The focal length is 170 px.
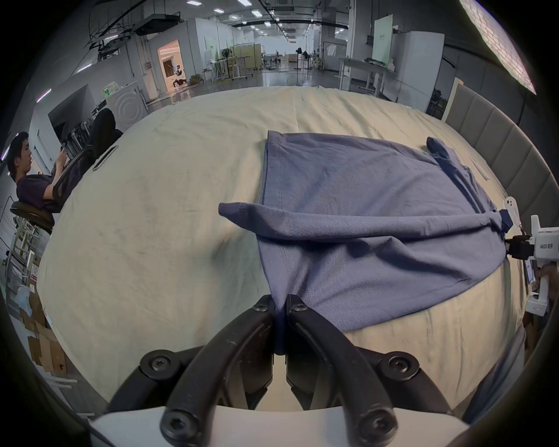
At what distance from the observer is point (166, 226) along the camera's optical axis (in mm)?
191

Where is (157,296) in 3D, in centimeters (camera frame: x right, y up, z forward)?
(-13.5, -8.1, 14.1)

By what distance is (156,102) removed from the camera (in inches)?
136.92

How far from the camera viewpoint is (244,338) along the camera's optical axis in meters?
0.061

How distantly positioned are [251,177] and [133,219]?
20.8 centimetres

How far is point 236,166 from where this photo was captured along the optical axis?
25.0 cm

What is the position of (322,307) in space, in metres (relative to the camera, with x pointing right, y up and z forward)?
(0.037, -0.074, 0.131)

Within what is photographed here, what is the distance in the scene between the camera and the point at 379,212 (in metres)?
0.189

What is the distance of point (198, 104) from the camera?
0.542m

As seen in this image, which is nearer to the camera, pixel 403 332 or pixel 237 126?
pixel 403 332

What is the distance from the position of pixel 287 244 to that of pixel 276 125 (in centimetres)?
30.1

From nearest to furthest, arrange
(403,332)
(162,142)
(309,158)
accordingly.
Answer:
(403,332) < (309,158) < (162,142)

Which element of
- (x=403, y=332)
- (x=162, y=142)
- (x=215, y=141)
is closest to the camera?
(x=403, y=332)

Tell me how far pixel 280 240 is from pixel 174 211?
0.161 m

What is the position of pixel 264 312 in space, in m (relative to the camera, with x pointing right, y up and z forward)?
(-0.008, -0.048, 0.082)

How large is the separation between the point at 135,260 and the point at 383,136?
544mm

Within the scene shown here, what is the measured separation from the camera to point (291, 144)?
0.279 meters

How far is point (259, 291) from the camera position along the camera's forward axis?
148mm

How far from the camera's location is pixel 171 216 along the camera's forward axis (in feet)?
0.657

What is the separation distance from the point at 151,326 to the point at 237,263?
127 mm

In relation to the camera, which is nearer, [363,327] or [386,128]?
[363,327]

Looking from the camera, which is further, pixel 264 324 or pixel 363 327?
pixel 363 327

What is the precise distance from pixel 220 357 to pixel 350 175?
25.5 centimetres
